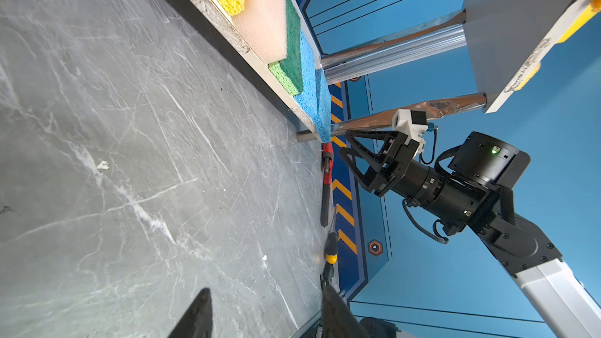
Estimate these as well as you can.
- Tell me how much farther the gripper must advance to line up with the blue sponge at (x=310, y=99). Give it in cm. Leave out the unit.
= 32.0
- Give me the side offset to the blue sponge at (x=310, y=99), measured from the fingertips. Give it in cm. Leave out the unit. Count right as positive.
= 6.7
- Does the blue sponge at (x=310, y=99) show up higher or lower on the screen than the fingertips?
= higher
